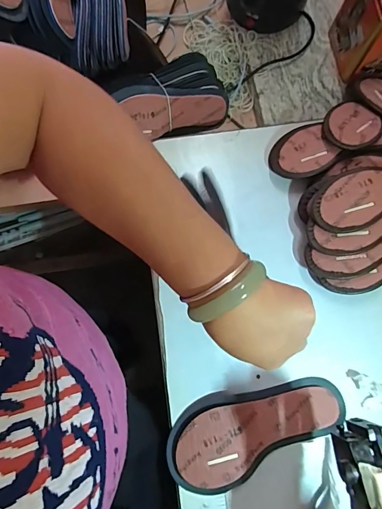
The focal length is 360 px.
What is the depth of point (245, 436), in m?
0.499
